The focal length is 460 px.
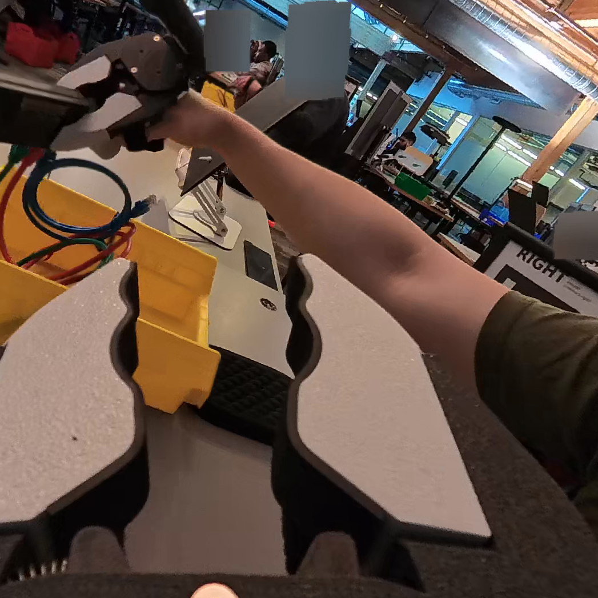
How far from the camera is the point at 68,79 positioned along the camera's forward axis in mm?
399

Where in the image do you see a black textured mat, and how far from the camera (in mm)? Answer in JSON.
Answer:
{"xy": [247, 397], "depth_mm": 541}

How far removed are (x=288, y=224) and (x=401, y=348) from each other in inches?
15.43

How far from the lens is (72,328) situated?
90 millimetres

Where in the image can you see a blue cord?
(75, 195)

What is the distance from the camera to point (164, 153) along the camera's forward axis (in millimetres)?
1412

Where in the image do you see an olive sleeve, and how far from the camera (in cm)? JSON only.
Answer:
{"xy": [597, 426], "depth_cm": 40.1}

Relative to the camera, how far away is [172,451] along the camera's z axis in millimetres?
430

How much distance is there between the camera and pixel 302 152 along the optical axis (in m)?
2.290

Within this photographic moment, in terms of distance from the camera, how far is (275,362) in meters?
0.681

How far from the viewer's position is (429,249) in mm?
460

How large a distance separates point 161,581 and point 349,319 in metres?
0.066

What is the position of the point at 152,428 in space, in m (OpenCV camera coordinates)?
(-0.149, 0.128, 0.439)

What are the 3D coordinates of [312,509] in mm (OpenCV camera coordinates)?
(1, 32, 73)

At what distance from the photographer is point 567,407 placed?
15.91 inches
